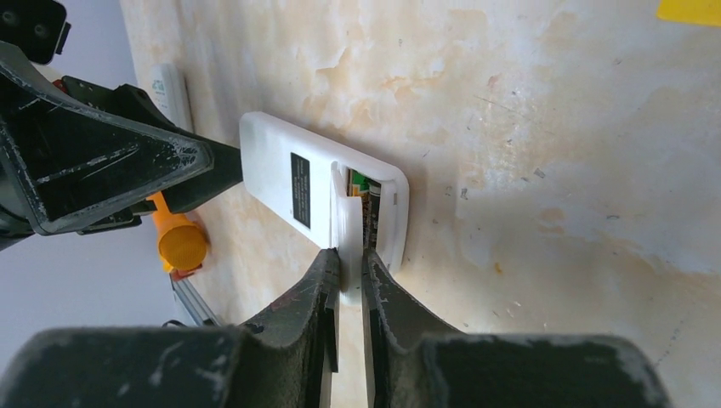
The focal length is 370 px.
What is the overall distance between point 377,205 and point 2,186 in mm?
212

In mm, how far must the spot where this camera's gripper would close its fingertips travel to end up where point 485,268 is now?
52

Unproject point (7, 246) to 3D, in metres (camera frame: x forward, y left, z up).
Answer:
(0.241, 0.234, -0.026)

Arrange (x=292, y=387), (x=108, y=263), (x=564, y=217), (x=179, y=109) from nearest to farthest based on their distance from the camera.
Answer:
1. (x=292, y=387)
2. (x=564, y=217)
3. (x=179, y=109)
4. (x=108, y=263)

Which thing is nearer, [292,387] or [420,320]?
[292,387]

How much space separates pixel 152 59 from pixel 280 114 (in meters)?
0.293

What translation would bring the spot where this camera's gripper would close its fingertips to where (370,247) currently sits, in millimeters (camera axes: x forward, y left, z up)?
(6, -8, 3)

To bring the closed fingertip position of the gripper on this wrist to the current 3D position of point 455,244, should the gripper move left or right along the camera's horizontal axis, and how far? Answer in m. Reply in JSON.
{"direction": "right", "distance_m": 0.040}

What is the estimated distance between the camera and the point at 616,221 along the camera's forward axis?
9.6cm

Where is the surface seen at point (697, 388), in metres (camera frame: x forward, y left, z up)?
(0.092, -0.085, -0.046)

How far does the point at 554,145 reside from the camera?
104mm

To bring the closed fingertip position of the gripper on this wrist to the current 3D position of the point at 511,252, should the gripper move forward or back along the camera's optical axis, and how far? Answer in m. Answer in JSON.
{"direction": "back", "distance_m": 0.026}

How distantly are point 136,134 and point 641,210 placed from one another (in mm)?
205

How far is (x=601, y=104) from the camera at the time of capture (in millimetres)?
93

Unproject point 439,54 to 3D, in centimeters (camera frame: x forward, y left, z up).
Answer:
(12.6, -2.7, 5.2)

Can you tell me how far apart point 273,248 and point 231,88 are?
121 mm

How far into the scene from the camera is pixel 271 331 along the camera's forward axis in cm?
7.1

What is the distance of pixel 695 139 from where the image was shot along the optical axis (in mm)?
81

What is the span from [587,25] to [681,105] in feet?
0.095

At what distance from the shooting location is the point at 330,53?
171 mm

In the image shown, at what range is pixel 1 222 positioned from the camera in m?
0.217

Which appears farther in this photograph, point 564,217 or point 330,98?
point 330,98

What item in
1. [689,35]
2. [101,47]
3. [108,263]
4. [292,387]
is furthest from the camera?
[108,263]

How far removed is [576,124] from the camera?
3.87 inches

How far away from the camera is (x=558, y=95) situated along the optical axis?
0.100 metres

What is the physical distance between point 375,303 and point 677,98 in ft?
0.273

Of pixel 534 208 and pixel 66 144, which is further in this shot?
pixel 66 144
